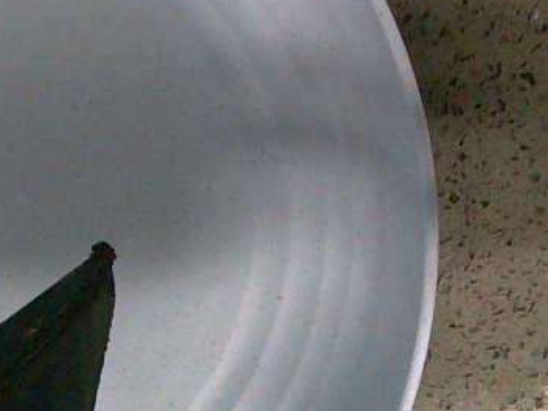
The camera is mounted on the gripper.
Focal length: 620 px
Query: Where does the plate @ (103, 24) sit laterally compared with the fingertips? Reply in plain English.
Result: The side offset from the fingertips to the plate works out to 56 millimeters left.
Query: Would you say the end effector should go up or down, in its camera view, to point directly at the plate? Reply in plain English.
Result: For pointing at the plate, the required shift in the wrist image is up.
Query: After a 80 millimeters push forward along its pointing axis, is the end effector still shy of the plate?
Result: no
